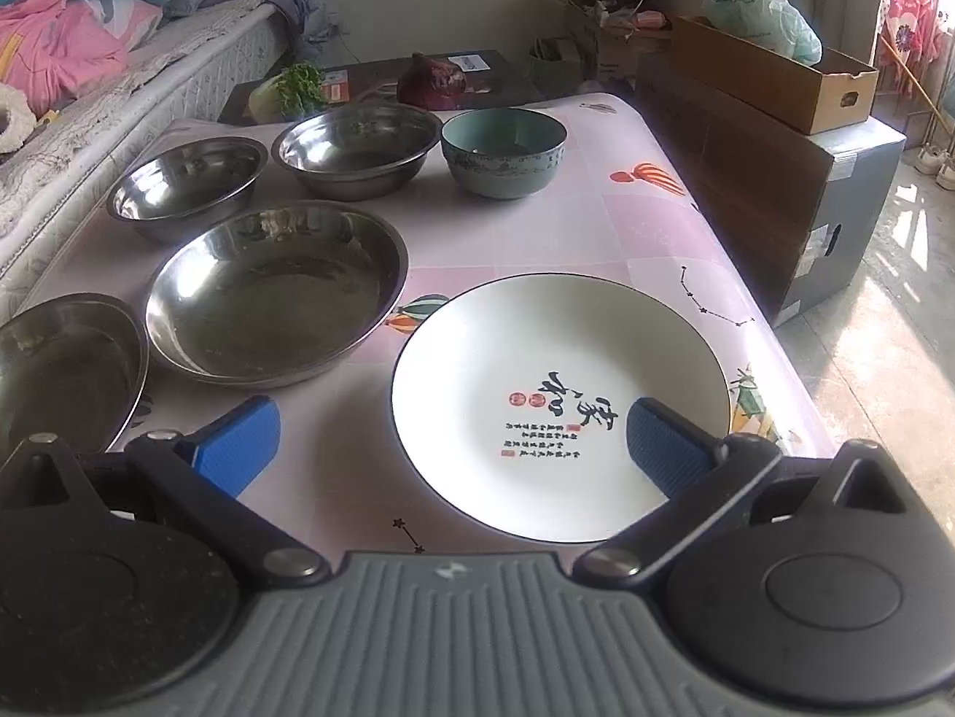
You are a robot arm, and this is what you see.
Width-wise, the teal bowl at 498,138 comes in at 106 mm.
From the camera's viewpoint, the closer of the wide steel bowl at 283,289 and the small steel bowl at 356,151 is the wide steel bowl.
